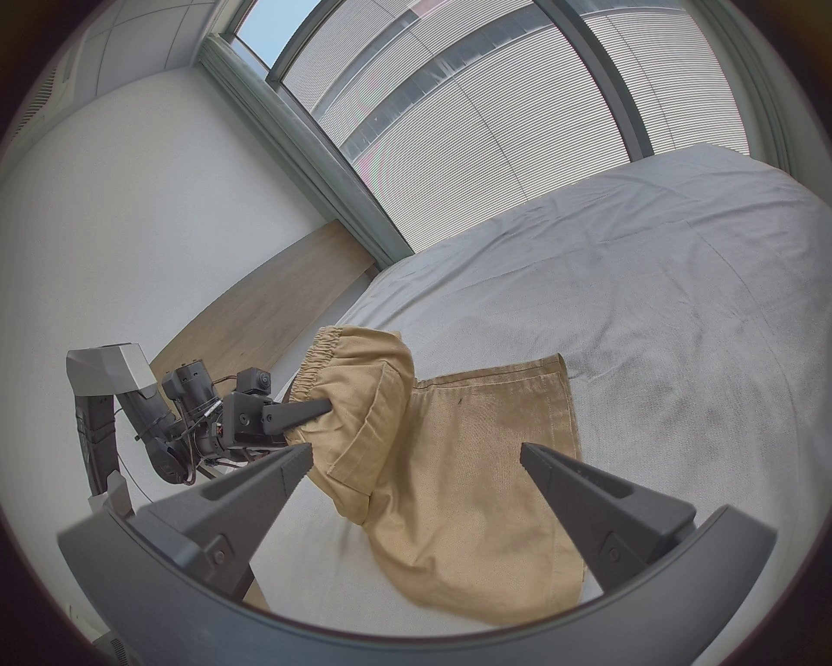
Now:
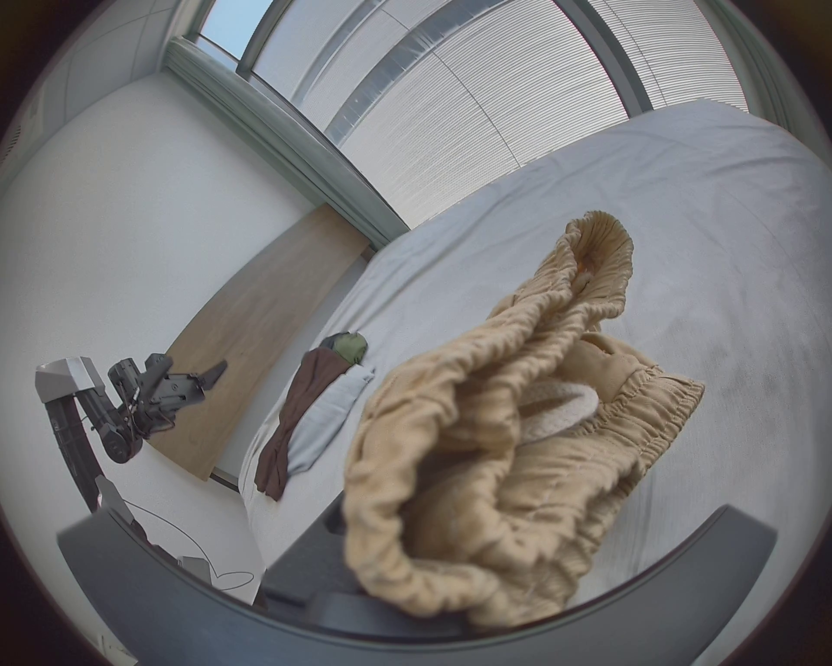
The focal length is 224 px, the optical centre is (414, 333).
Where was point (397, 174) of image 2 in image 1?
[407, 199]
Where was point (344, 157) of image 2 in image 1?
[359, 177]
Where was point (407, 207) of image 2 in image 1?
[413, 231]
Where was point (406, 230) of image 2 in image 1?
[410, 254]
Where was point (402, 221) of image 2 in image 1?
[407, 245]
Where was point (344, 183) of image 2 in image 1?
[356, 203]
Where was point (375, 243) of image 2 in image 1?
[380, 263]
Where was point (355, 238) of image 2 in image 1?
[361, 256]
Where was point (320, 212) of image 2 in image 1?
[330, 227]
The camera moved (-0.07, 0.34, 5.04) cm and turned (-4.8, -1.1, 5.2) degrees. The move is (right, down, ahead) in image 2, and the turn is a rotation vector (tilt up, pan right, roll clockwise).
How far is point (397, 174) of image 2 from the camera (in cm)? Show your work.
Same point in image 1: (407, 199)
Lens distortion: too large to triangulate
Estimated depth ≈ 109.2 cm
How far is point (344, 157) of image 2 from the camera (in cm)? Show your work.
Same point in image 1: (359, 177)
Lens distortion: too large to triangulate
Estimated depth ≈ 109.3 cm
